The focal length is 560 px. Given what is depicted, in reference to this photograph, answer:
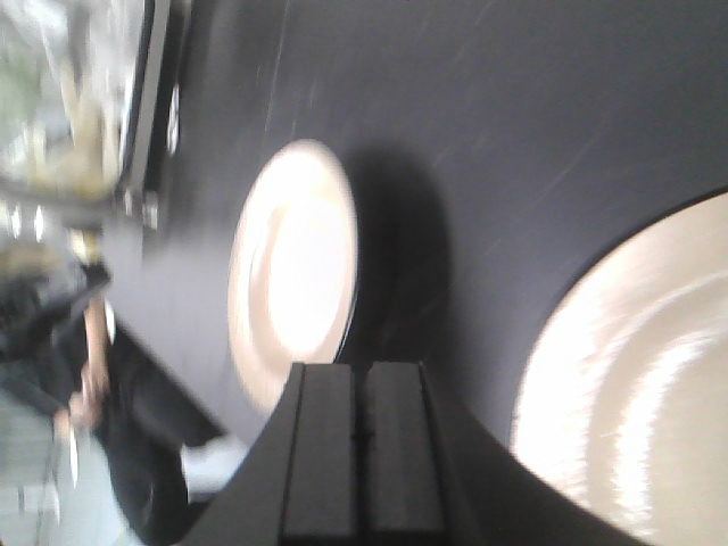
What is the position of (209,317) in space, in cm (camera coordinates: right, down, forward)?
(-18.8, 7.5, 69.3)

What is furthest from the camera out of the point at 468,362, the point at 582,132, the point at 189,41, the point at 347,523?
the point at 189,41

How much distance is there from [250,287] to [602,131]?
34.1 centimetres

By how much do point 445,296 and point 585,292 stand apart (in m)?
0.138

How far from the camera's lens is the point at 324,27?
563mm

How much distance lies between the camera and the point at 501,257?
345 millimetres

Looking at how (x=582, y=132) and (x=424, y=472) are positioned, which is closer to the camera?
(x=424, y=472)

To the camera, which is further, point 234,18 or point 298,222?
point 234,18

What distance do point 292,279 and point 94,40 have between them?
0.642 m

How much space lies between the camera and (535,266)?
32.4 cm

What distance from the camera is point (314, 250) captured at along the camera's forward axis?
0.468 m

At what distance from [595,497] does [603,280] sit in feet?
0.303

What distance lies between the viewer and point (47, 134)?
2.876 feet

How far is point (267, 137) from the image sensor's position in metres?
0.632

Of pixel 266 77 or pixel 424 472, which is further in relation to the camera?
pixel 266 77

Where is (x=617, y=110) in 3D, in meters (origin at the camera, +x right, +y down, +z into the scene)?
(0.133, -0.076, 0.296)

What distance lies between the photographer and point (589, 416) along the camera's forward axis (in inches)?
9.64

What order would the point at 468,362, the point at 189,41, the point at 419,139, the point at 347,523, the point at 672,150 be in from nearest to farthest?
the point at 347,523, the point at 672,150, the point at 468,362, the point at 419,139, the point at 189,41

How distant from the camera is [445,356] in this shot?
37.1cm

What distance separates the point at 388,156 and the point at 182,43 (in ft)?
2.111

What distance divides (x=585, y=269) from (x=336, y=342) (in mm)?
175

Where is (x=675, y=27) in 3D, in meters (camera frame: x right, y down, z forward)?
(0.152, -0.112, 0.277)

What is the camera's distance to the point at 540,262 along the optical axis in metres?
0.321
